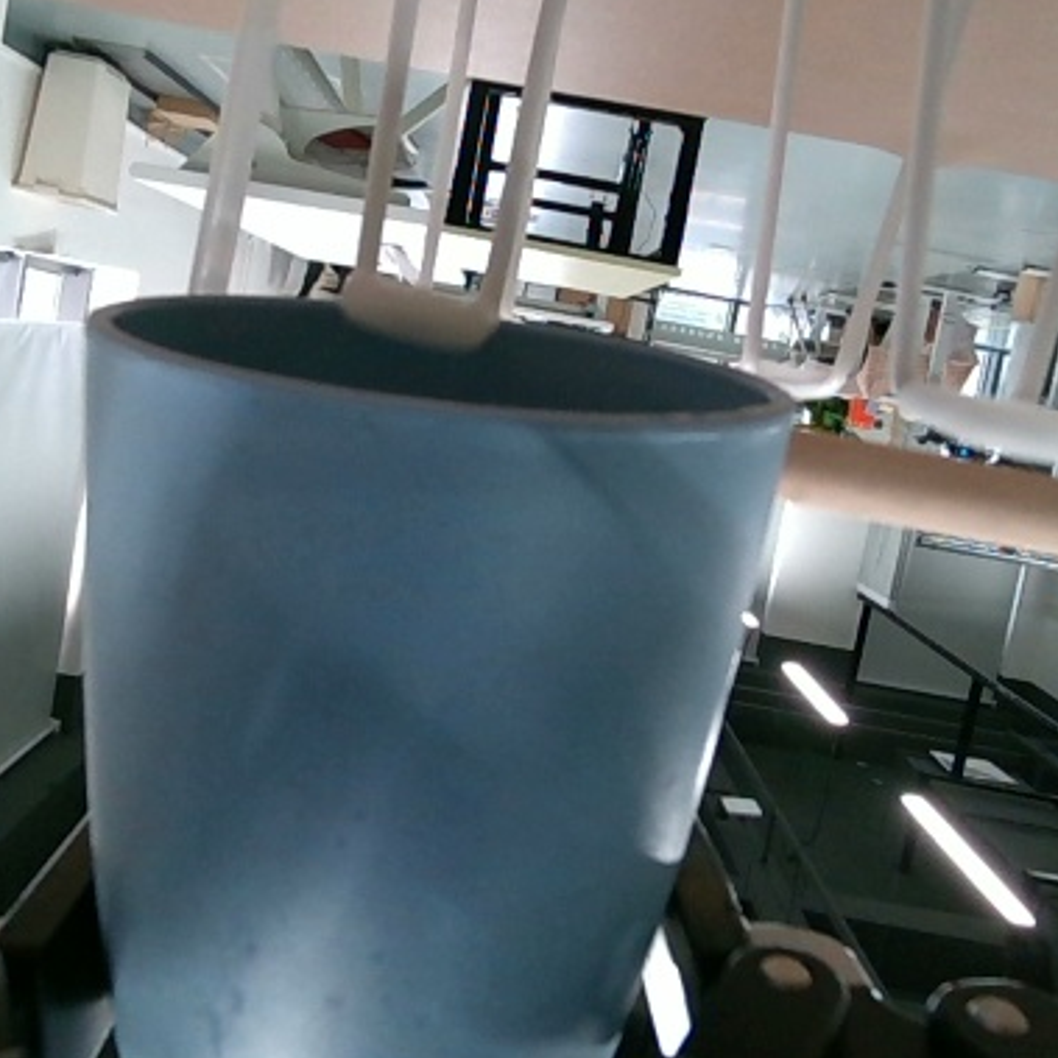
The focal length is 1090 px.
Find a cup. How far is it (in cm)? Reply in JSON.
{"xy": [414, 595], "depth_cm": 9.0}
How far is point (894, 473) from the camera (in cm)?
17.9
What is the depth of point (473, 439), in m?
0.086
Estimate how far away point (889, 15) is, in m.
0.381
